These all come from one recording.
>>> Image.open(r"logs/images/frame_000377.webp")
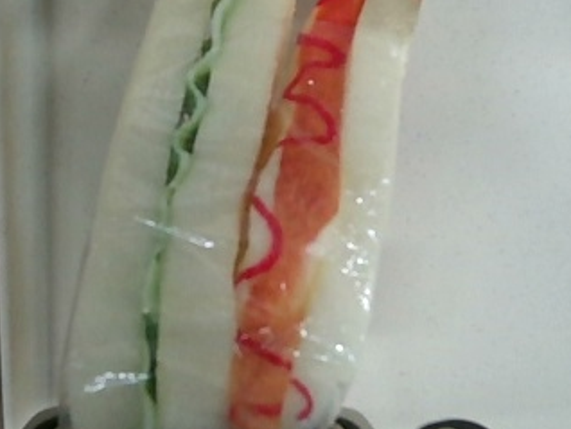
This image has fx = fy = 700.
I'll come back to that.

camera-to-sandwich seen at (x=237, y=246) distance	0.12 meters
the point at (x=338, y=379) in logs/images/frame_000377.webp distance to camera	0.12 meters
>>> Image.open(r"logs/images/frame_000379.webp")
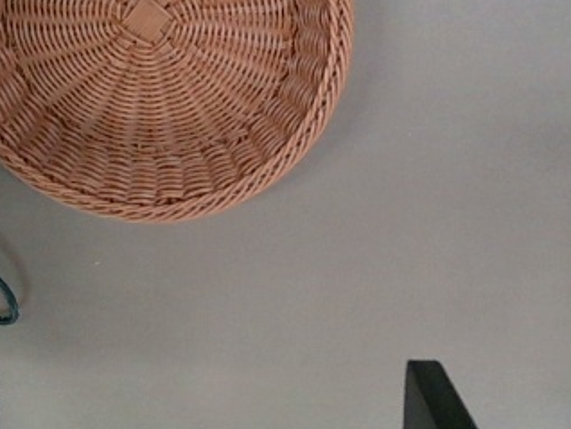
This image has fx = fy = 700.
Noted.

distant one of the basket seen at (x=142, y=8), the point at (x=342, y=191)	The point at (x=342, y=191)
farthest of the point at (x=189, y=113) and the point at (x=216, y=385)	The point at (x=216, y=385)
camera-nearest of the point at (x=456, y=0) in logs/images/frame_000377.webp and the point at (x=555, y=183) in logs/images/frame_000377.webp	The point at (x=456, y=0) in logs/images/frame_000377.webp
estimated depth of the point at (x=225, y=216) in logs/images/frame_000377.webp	0.12 meters
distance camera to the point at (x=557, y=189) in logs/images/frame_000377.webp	0.19 meters
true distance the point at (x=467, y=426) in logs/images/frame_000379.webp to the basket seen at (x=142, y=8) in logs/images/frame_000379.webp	0.43 meters
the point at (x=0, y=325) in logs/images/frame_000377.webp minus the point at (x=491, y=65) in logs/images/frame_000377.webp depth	0.03 meters
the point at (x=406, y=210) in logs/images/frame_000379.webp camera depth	0.59 meters
